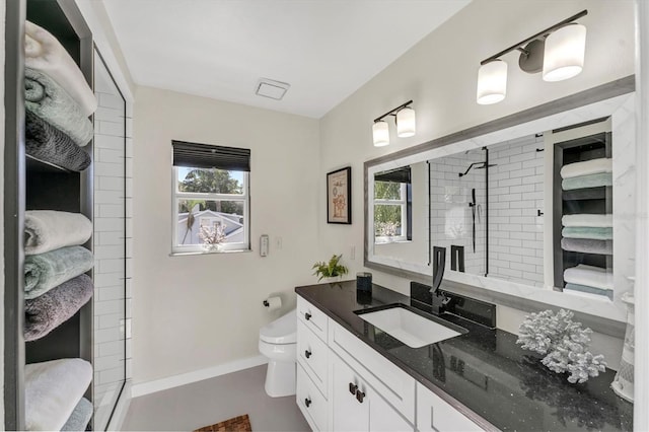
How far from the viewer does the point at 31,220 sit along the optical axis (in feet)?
2.27

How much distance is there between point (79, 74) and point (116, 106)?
1.28m

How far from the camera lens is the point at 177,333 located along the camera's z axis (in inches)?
89.2

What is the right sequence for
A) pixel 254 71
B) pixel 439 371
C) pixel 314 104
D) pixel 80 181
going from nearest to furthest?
pixel 439 371 → pixel 80 181 → pixel 254 71 → pixel 314 104

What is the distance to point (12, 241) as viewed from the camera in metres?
0.58

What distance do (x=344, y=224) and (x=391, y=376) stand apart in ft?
4.81

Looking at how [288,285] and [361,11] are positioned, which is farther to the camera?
[288,285]

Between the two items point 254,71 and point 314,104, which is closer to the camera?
point 254,71

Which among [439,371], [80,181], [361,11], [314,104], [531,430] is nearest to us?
[531,430]

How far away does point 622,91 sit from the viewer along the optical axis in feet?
2.84

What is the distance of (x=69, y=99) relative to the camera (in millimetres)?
798

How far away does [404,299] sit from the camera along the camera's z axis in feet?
5.45

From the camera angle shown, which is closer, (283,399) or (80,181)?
(80,181)

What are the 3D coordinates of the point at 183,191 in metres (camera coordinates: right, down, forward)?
(-1.19, -0.21, 2.35)

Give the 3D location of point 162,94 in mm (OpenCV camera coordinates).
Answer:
(-1282, -960, 2207)

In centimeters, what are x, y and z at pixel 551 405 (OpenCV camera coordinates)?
(60, 50, 74)

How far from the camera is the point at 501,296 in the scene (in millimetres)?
1212

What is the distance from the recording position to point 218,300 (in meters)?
2.41

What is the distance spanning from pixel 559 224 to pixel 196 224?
7.96 ft

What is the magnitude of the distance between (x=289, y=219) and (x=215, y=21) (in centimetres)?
163

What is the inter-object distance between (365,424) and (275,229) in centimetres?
175

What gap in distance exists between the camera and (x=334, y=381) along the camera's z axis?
4.75ft

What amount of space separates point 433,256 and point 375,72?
4.35ft
